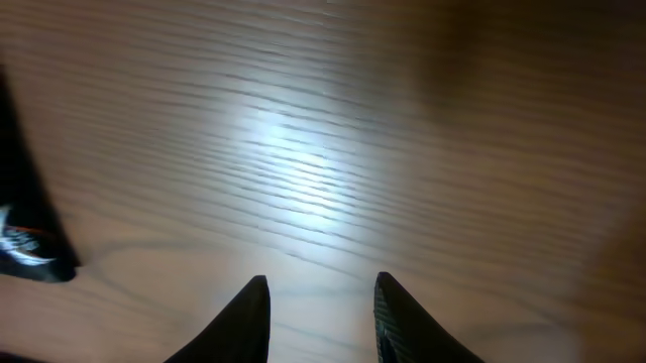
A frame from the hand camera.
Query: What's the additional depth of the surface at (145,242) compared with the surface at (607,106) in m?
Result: 0.075 m
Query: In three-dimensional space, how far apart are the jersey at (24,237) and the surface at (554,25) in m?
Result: 0.266 m
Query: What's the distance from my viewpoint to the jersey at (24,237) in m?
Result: 0.183 m
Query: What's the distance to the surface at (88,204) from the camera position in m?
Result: 0.178 m
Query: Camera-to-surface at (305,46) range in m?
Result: 0.117 m
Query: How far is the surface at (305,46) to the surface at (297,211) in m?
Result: 0.075 m
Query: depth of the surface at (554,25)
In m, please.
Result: 0.102 m
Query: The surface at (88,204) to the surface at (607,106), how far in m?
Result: 0.239 m
